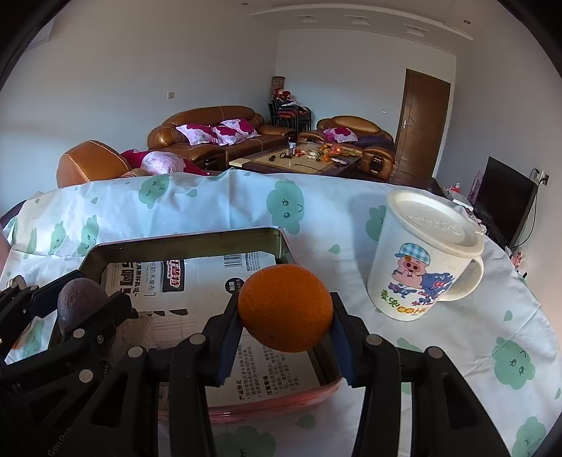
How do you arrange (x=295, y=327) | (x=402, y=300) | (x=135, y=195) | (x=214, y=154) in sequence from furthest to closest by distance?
1. (x=214, y=154)
2. (x=135, y=195)
3. (x=402, y=300)
4. (x=295, y=327)

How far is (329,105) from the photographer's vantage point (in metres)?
3.485

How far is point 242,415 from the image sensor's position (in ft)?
0.271

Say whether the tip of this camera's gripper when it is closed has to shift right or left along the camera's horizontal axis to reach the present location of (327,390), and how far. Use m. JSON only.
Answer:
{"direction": "right", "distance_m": 0.021}

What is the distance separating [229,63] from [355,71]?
2.258 metres

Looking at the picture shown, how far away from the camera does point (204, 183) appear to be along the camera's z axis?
25.2 centimetres

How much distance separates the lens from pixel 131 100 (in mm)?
1564

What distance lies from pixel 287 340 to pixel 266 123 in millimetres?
4373

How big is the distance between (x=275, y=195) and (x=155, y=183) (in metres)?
0.166

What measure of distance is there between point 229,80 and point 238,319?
12.412 feet

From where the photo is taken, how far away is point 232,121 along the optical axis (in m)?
2.580

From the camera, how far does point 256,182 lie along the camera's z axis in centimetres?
25.6

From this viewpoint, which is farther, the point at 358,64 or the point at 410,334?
the point at 358,64

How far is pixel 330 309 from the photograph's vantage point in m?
0.093

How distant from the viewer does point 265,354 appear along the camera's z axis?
143 mm

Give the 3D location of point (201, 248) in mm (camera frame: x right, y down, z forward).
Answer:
(-80, 6, 199)

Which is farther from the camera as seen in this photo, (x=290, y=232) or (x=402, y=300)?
(x=290, y=232)

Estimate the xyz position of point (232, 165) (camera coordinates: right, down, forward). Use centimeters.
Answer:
(-39.1, -59.0, 156.4)

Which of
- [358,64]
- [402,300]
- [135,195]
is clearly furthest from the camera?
[358,64]

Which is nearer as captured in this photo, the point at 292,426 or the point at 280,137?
the point at 292,426

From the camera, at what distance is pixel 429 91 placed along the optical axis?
2534mm

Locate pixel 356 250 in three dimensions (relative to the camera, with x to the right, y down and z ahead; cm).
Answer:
(8.5, 1.0, 24.0)

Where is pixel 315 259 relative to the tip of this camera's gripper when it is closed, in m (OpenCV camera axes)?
(0.034, -0.018, 0.107)

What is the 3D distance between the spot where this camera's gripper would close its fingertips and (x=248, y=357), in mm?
56

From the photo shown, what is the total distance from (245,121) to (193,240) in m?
3.153

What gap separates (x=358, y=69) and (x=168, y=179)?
14.299 ft

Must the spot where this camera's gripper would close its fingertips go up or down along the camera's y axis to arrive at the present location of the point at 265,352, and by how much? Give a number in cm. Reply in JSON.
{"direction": "down", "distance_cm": 4.5}
